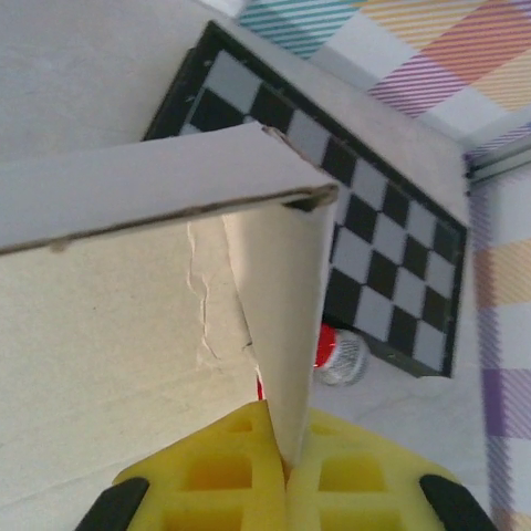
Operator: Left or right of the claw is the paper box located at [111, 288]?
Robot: Left
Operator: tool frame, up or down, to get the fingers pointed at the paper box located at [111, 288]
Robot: Down
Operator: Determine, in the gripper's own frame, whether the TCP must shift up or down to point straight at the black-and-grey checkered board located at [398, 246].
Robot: Down
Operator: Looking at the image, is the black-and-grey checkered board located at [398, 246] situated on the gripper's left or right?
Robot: Right
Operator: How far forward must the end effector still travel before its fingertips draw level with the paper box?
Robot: 7.4 in
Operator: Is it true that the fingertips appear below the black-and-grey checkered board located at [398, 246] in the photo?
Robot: Yes
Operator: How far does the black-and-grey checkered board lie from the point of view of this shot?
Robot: 17.0 in
